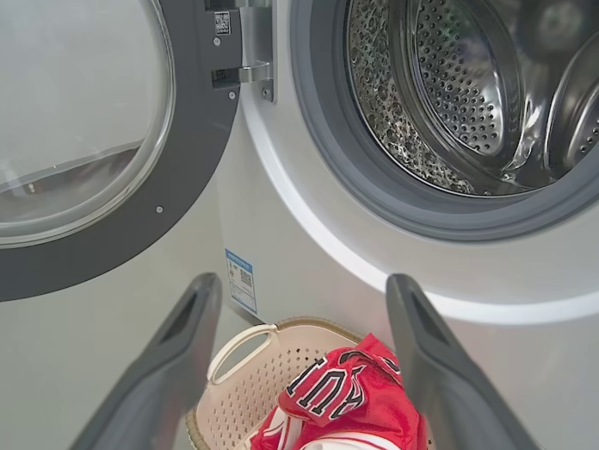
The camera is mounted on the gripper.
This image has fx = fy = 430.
Query: Less than 6 centimetres from the camera: is that where point (182, 334) is?
1) Yes
2) No
Result: 2
Query: How far does point (141, 156) lie from the point of view of this shot?
1) 49.6 centimetres
2) 34.5 centimetres
3) 71.4 centimetres
Result: 2
Query: Please compare point (5, 366) and point (557, 212) and say which is nearer to the camera.
1) point (557, 212)
2) point (5, 366)
Result: 1
Query: i need the depth for point (191, 111)
1) 20.6 centimetres
2) 42.2 centimetres
3) 175.9 centimetres
4) 86.1 centimetres
Result: 2
Query: Which is closer to where the photo was taken from, point (578, 136) or point (156, 113)?
1) point (578, 136)
2) point (156, 113)
Result: 2
